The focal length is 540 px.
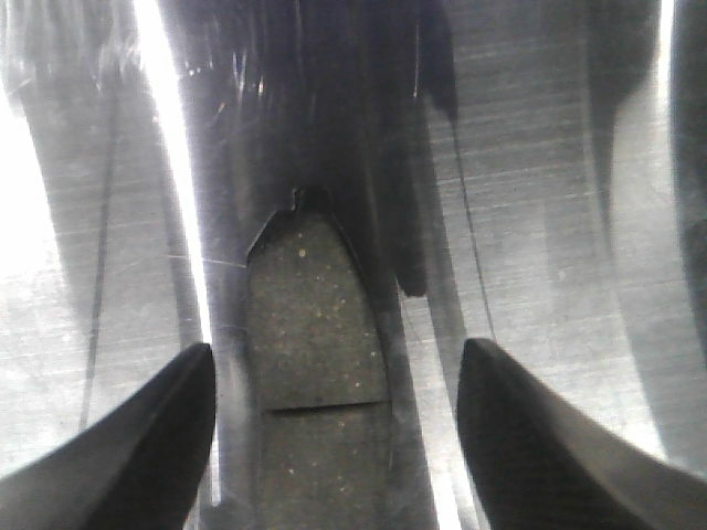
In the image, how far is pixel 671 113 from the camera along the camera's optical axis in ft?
0.517

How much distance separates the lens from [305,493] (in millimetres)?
150

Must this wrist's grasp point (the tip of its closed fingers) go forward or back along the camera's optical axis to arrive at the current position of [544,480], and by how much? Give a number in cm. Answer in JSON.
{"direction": "back", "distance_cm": 3.7}

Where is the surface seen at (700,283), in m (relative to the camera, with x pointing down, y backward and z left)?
(0.012, -0.161, -0.106)

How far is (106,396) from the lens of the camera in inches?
6.24

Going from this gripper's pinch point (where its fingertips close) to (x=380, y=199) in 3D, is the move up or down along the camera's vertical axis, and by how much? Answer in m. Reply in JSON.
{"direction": "up", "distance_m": 0.042}

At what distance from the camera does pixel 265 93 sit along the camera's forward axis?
0.154 meters

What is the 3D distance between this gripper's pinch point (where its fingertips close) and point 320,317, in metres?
0.029

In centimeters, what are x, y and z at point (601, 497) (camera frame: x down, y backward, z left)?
(3.1, -6.7, -3.2)

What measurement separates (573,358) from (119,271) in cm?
13.3

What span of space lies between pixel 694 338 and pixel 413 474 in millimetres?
91

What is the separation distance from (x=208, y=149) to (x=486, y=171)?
0.079 m

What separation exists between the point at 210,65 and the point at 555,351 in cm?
12.8

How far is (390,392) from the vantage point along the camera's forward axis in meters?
0.156

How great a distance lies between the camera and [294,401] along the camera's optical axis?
0.149 meters

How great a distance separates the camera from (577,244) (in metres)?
0.159

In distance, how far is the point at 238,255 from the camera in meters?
0.156

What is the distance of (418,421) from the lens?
0.161 m

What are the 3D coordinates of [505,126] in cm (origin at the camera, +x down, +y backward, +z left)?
(-3.3, -15.7, -4.8)

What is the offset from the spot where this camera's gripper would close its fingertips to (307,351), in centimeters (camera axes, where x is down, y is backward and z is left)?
(0.0, -2.8, 0.9)

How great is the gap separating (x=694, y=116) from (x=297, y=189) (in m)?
0.116

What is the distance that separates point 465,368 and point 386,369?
0.041 meters
